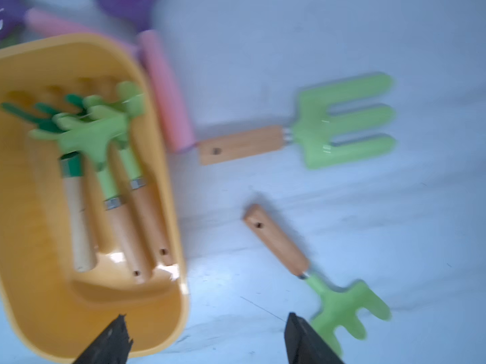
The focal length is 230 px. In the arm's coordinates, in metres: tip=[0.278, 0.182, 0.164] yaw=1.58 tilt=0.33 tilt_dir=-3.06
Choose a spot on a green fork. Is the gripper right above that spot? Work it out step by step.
Green fork: pixel (345, 122)
Spot straight below the gripper: (215, 231)
Gap right in the picture ≈ 0.124 m
Gap up in the picture ≈ 0.105 m
Picture right, in the arm's axes = (cos(yaw), sin(yaw)) = (cos(1.58), sin(1.58)) = (-0.009, 1.000)
Picture up, in the arm's axes = (-sin(yaw), cos(yaw)) = (-1.000, -0.009)
Move = gap right × picture right + gap up × picture up = 0.124 × (-0.009, 1.000) + 0.105 × (-1.000, -0.009) = (-0.106, 0.123) m
Goal = tip + move = (0.278, 0.182) + (-0.106, 0.123) = (0.172, 0.305) m
Length of the move = √((-0.106)² + 0.123²) = 0.162 m
Lined up (within 0.02 m)? 0.162 ≥ 0.02, so no
